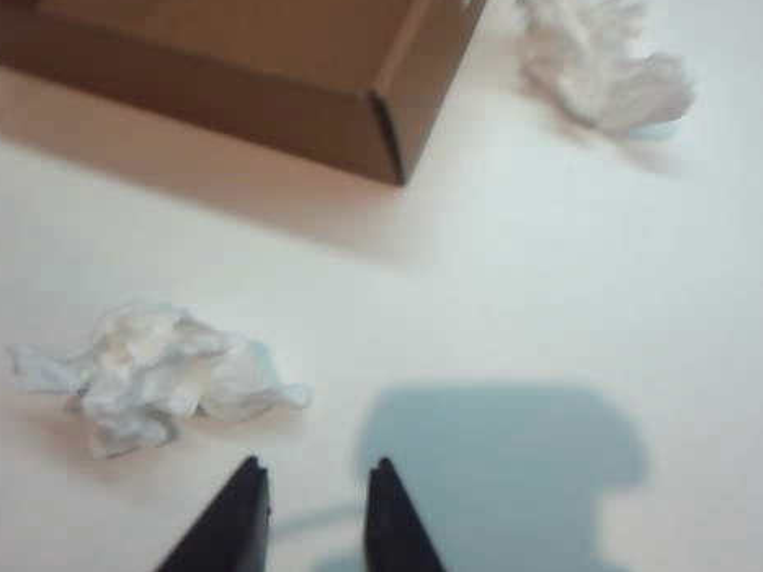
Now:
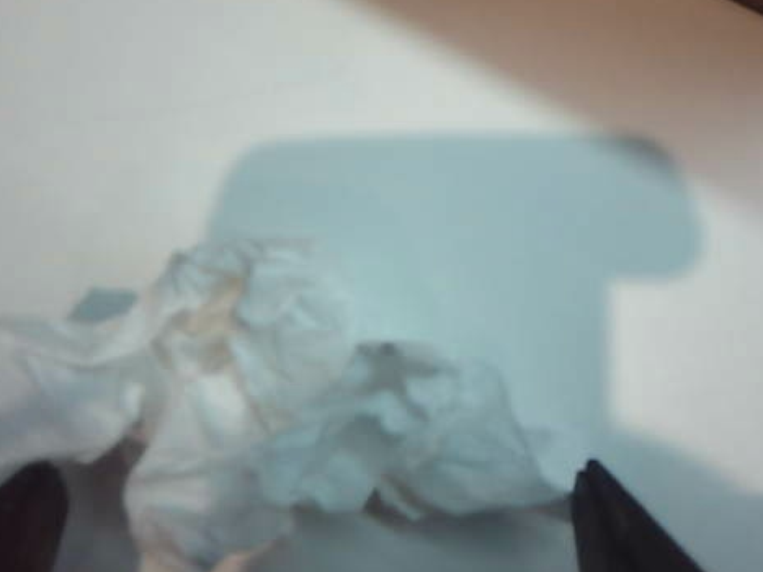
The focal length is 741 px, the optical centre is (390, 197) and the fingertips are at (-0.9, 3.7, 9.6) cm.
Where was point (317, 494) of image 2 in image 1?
[170, 404]
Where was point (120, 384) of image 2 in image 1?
[80, 370]
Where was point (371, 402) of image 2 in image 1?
[180, 347]
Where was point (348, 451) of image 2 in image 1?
[184, 386]
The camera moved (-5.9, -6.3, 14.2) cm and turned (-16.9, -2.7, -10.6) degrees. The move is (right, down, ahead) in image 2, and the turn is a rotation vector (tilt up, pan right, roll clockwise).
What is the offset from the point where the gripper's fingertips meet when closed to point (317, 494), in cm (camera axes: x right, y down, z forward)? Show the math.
Same point in image 1: (170, 404)
Lens distortion: small
With the camera's turn undone = (170, 404) rotated by (16.9, 2.7, 10.6) degrees = (200, 142)
Shift in y = 142 - 494 = -352 px
Pixels from centre = 142 - 197 = -55 px
Depth = (focal length * move down - pixels from centre * move ahead) / shift = (741 * (-6.3) - (-55) * 14.2) / (-352) = (-4668.3 - (-781)) / (-352) = -3887.3 / (-352) = 11.0 cm
Right of the camera = (x - centre x) * depth / focal length = (317 - 390) * 11.0 / 741 = -1.1 cm
Down from the camera = (y - centre y) * depth / focal length = (494 - 197) * 11.0 / 741 = 4.4 cm
From the fingertips = (right, down, depth) - fingertips = (-1.1, 4.4, 11.0) - (-0.9, 3.7, 9.6) = (-0.2, 0.7, 1.4) cm
If I closed now, would that point be between the fingertips? maybe
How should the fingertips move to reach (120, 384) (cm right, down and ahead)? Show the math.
Same point in image 1: (80, 370)
Lens distortion: small
With the camera's turn undone = (80, 370) rotated by (16.9, 2.7, 10.6) degrees = (118, 94)
Shift in y = 94 - 384 = -290 px
Pixels from centre = 94 - 197 = -103 px
Depth = (focal length * move down - pixels from centre * move ahead) / shift = (741 * (-6.3) - (-103) * 14.2) / (-290) = (-4668.3 - (-1462.6)) / (-290) = -3205.7 / (-290) = 11.1 cm
Right of the camera = (x - centre x) * depth / focal length = (120 - 390) * 11.1 / 741 = -4.0 cm
Down from the camera = (y - centre y) * depth / focal length = (384 - 197) * 11.1 / 741 = 2.8 cm
From the fingertips = (right, down, depth) - fingertips = (-4.0, 2.8, 11.1) - (-0.9, 3.7, 9.6) = (-3.1, -0.9, 1.5) cm
If I closed now, would that point be between the fingertips? no
